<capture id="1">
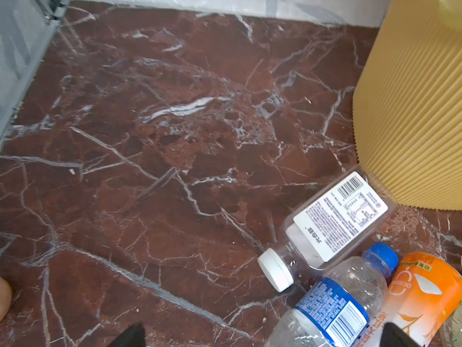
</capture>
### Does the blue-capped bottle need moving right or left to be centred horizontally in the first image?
left

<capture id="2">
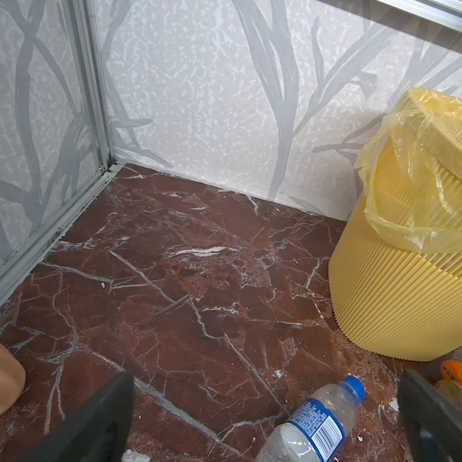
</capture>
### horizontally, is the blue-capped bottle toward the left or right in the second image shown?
right

